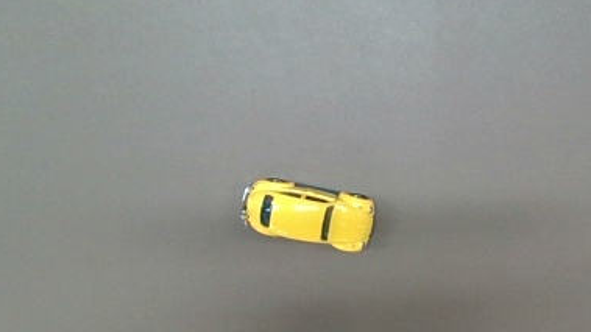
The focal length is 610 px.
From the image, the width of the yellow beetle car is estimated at 1.8 in.
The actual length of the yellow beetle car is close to 4.3 in.
